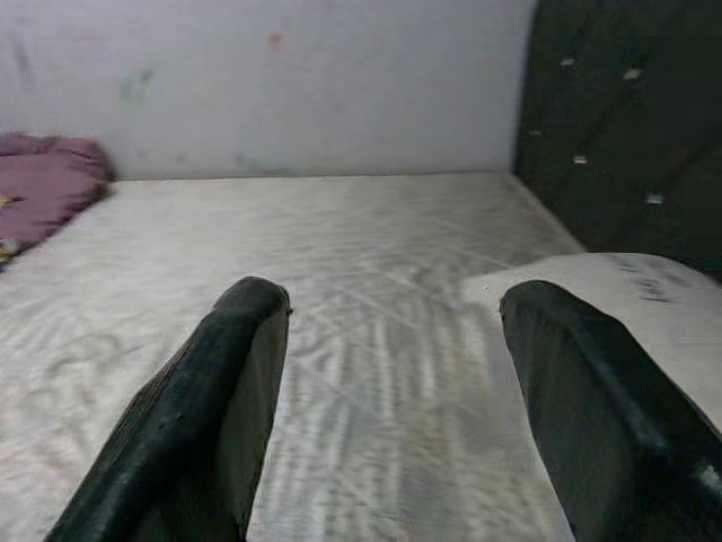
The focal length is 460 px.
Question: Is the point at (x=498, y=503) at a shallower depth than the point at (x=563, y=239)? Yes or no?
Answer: Yes.

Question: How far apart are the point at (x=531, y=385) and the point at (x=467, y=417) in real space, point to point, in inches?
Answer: 21

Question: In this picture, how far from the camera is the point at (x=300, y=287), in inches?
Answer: 34

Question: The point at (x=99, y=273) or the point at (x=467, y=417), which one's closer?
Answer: point at (x=467, y=417)

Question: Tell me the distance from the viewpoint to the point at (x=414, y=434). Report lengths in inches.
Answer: 22

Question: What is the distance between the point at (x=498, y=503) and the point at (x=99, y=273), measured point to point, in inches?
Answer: 33

